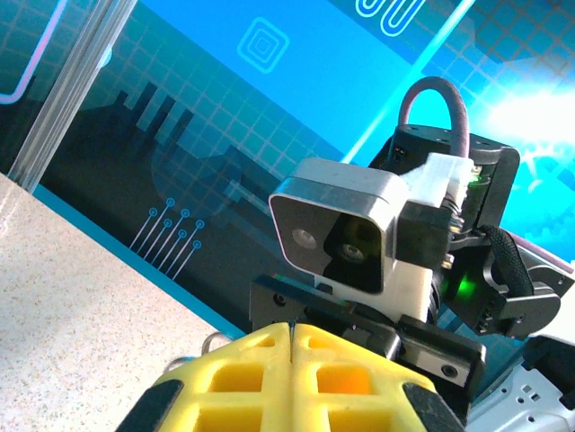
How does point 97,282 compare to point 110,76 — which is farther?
point 110,76

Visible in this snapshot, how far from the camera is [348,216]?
0.11m

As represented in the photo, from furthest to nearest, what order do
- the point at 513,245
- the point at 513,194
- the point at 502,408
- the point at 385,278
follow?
the point at 513,194
the point at 502,408
the point at 513,245
the point at 385,278

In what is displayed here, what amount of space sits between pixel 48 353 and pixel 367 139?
0.58 m

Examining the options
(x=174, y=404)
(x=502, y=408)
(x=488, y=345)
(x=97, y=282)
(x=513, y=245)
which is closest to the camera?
(x=174, y=404)

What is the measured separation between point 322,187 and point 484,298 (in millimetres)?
156

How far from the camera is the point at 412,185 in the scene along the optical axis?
4.78 inches

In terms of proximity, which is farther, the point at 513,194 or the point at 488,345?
the point at 488,345

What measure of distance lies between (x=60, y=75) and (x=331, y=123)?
0.51 m

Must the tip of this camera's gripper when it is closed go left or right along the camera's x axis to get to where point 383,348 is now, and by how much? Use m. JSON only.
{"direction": "right", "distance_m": 0.035}

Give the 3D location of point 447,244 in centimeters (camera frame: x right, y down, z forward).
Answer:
(5.1, 0.9, 11.1)

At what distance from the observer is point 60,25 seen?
0.58 meters

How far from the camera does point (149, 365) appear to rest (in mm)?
501

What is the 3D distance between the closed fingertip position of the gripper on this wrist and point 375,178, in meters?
0.06

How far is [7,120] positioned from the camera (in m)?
0.60

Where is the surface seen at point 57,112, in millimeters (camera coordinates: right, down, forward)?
(-440, -195, 660)

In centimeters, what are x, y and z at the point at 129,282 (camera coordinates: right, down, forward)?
(-28.4, 12.0, 62.6)

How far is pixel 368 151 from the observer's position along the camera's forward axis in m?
0.64

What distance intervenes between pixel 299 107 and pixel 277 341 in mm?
604

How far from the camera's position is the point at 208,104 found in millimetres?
657

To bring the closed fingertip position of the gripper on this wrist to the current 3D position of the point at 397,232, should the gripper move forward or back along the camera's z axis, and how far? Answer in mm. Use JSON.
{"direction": "forward", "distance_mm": 23}

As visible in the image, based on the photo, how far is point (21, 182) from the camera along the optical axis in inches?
27.10

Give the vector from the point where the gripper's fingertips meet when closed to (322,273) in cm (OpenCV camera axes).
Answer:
(1.3, -1.2, 4.4)

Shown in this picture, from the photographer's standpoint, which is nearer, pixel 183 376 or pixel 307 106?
pixel 183 376

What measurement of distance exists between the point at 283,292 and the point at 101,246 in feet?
2.10

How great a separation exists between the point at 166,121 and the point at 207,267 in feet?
0.98

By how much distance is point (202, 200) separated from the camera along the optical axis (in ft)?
2.27
